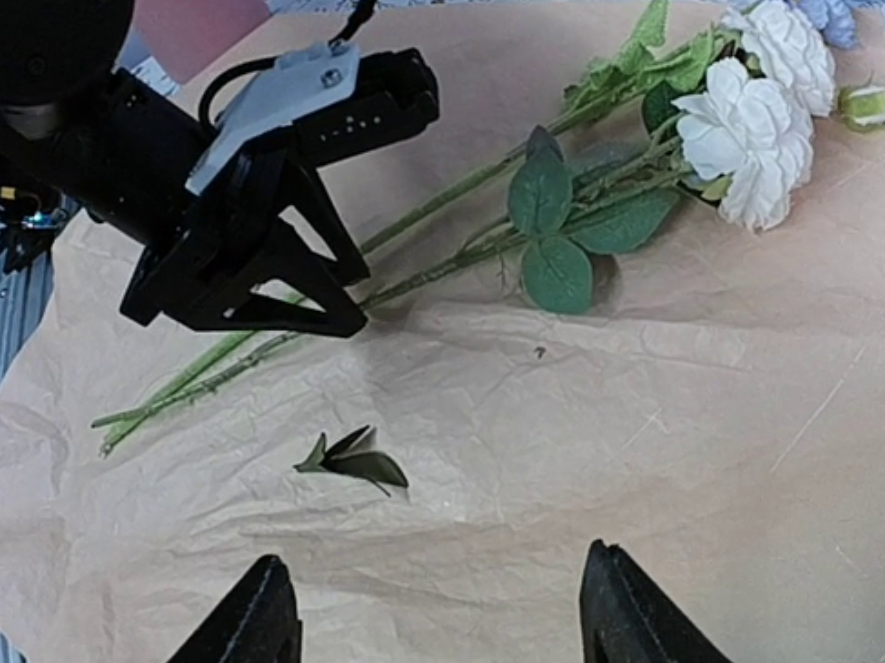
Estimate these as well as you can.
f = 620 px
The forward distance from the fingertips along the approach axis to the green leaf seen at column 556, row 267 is 19.0 cm.
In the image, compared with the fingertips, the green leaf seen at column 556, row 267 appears higher.
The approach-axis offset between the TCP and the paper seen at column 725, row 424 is 11.1 cm.
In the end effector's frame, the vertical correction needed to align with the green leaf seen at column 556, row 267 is 3.3 cm down.
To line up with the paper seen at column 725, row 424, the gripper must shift right.
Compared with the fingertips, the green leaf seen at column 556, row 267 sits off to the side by 5.6 cm right.
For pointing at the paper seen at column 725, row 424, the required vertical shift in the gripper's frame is down.
